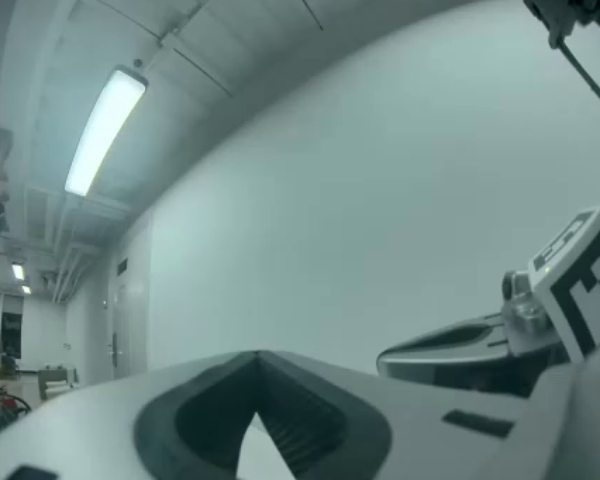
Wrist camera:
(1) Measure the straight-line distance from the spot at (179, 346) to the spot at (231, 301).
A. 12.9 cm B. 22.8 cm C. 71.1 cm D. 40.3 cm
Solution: D.
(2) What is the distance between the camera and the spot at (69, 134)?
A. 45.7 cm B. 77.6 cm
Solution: B.
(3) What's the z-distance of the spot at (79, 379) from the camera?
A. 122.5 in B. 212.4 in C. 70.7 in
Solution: C.
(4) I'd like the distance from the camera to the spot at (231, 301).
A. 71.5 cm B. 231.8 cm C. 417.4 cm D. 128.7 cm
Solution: A.
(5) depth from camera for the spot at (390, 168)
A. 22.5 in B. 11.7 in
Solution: A.
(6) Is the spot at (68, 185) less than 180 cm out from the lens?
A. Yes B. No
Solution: A.
